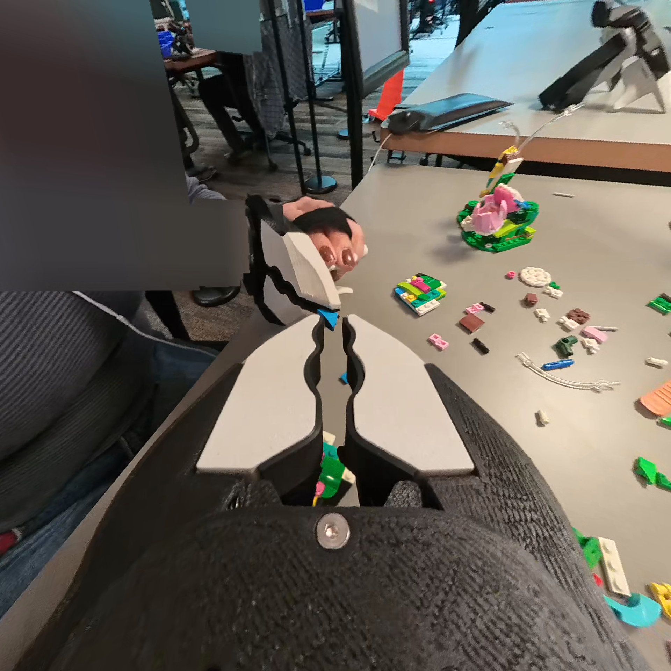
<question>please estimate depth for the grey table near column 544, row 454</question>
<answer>0.195 m.</answer>
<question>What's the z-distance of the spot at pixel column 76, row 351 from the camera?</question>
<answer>0.248 m.</answer>
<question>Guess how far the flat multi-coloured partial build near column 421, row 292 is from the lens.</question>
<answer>0.285 m.</answer>
